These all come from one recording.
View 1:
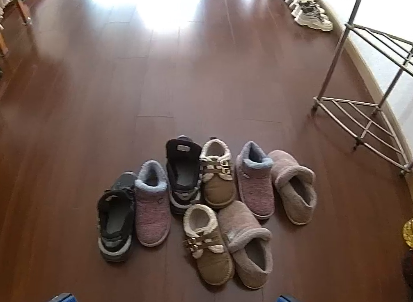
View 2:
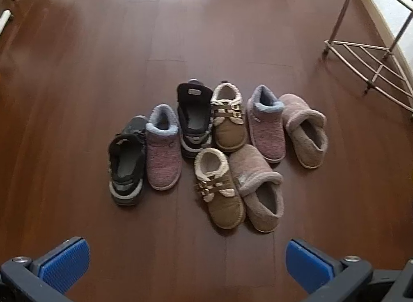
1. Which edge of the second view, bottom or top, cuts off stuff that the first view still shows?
Top.
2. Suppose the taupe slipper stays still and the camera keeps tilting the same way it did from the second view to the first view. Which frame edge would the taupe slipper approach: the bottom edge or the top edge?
The bottom edge.
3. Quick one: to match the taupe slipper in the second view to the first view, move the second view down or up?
Down.
